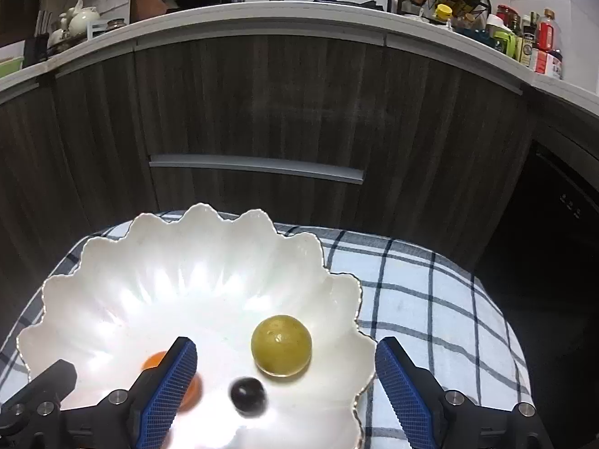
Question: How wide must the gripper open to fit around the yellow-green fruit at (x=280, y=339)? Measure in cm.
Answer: Probably around 4.4 cm.

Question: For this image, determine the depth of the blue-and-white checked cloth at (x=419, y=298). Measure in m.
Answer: The camera is 0.282 m from the blue-and-white checked cloth at (x=419, y=298).

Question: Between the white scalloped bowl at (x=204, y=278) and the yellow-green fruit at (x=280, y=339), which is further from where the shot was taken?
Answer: I'd go with the white scalloped bowl.

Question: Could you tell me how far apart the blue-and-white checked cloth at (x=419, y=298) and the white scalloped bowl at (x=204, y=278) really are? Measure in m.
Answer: 0.231 m

